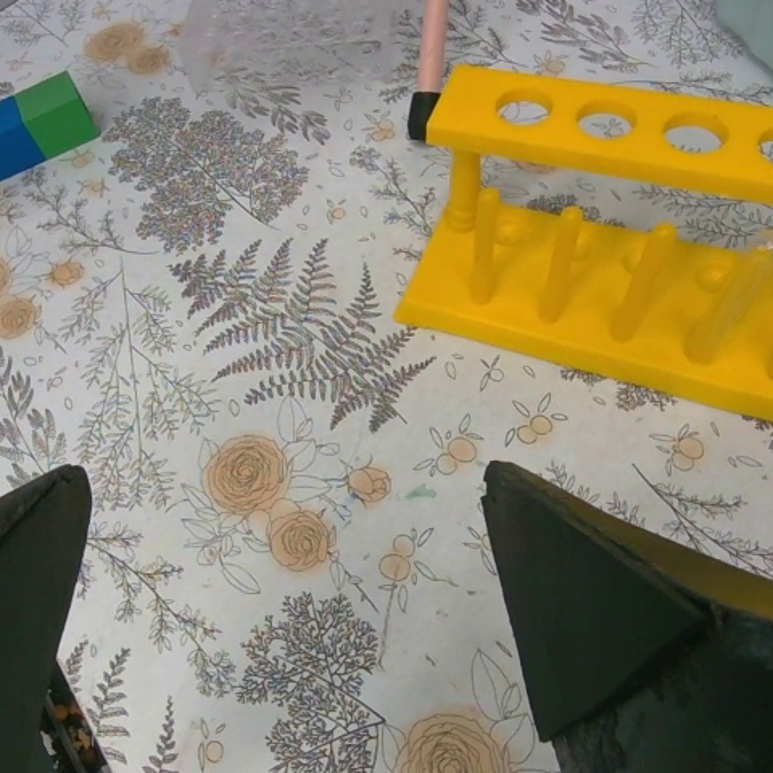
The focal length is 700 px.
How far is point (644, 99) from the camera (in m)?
0.268
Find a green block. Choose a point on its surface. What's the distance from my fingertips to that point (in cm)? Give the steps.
Where the fingertips would meet: pixel (284, 480), depth ≈ 14.9 cm
Green block: pixel (57, 116), depth ≈ 43.6 cm
Ahead = object depth − fingertip depth = 43.6 − 14.9 = 28.7 cm
Right of the fingertips ≈ -14.5 cm
Down from the fingertips ≈ -19.3 cm
Distance = √(ahead² + right² + down²) = √(28.7² + (-14.5)² + (-19.3)²) = 37.5 cm
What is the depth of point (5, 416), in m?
0.365
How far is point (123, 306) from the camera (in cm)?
38.5
